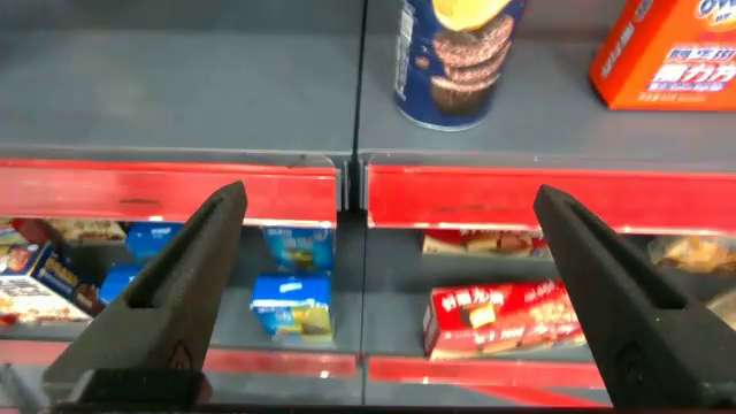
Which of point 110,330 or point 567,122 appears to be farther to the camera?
point 567,122

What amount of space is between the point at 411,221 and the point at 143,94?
8.32 inches

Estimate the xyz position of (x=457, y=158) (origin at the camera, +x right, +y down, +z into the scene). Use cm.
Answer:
(5.6, -3.0, 23.0)

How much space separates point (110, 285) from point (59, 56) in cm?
29.7

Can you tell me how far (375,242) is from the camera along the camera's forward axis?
64.3 cm

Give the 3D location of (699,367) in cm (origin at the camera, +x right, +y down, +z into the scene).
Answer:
(5.8, 2.8, 6.5)

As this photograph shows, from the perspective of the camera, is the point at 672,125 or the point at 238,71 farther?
the point at 238,71

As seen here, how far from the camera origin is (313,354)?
53.7 centimetres

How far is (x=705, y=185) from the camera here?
22.3 cm

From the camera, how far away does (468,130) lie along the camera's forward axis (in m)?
0.241

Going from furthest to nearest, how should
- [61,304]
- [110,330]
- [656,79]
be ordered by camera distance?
1. [61,304]
2. [656,79]
3. [110,330]

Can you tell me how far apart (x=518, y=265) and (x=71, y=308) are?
2.226 ft

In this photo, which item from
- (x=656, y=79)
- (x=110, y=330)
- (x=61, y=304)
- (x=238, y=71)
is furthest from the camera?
(x=61, y=304)

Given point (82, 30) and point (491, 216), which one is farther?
point (82, 30)

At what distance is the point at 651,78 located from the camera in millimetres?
228

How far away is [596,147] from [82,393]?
26.2 centimetres

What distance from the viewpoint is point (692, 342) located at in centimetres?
6.9

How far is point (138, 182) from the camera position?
0.238 meters

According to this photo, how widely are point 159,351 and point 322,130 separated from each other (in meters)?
0.192

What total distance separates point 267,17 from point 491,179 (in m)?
0.246

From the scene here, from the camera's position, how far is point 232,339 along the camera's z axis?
54.4cm

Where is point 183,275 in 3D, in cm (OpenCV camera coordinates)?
(-4.1, 1.5, 8.4)

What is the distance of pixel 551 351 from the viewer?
1.734ft
